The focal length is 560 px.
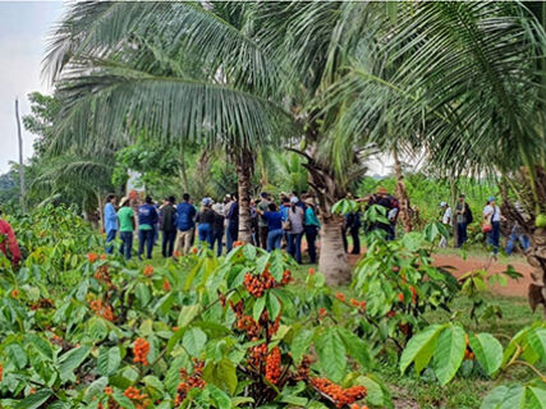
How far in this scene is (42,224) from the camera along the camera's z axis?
9221mm

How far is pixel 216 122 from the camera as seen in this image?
701cm

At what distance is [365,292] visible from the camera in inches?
148

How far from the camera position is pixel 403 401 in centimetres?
338

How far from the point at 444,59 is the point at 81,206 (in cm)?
2396

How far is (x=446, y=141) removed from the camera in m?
5.05

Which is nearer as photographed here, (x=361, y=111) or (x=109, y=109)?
(x=361, y=111)

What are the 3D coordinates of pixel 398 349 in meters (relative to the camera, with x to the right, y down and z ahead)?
(0.91, 1.06, 4.15)

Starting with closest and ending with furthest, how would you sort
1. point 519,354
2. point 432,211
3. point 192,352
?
point 519,354
point 192,352
point 432,211

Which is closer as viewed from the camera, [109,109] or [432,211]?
[109,109]

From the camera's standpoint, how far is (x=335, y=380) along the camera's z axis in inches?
57.8

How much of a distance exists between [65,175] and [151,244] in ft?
37.3

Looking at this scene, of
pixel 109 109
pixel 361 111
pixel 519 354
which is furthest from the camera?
pixel 109 109

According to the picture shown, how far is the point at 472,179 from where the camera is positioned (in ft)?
16.7

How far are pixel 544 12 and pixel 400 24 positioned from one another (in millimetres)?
1067

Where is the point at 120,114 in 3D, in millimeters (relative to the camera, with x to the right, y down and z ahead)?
(-1929, -1142, 7057)

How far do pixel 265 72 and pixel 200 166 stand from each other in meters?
13.6

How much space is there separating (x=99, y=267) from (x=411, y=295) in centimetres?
190

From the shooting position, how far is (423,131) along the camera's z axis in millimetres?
5121

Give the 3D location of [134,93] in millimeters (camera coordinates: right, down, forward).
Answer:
(-1760, -1409, 7103)

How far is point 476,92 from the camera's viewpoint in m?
4.10

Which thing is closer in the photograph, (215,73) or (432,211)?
(215,73)

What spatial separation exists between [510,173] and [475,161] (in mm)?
443
